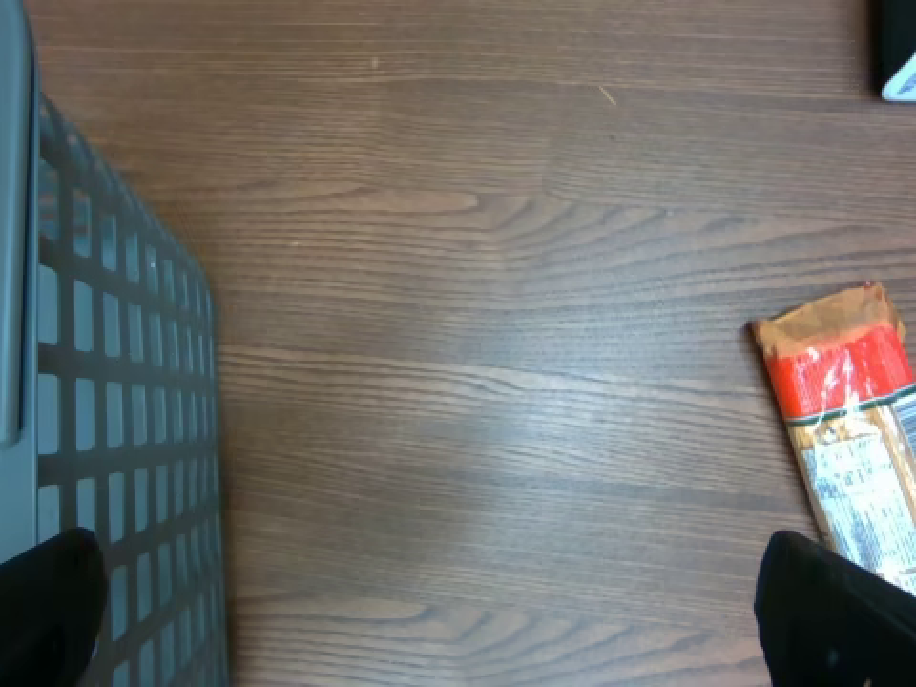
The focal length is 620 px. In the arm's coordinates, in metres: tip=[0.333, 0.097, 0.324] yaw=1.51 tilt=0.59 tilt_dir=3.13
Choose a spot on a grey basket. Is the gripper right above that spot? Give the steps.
Grey basket: pixel (14, 336)
Spot straight below the gripper: (437, 462)
Error right in the picture ≈ -0.112 m
Error up in the picture ≈ 0.044 m
Picture right, in the arm's axes = (cos(yaw), sin(yaw)) = (cos(1.51), sin(1.51)) = (0.061, 0.998)
Picture up, in the arm's axes = (-sin(yaw), cos(yaw)) = (-0.998, 0.061)
Move = error right × picture right + error up × picture up = -0.112 × (0.061, 0.998) + 0.044 × (-0.998, 0.061) = (-0.051, -0.109) m
Goal = tip + move = (0.333, 0.097) + (-0.051, -0.109) = (0.282, -0.012) m
Distance to move = √((-0.051)² + (-0.109)²) = 0.120 m
Lined up (within 0.02 m)? 0.120 ≥ 0.02, so no
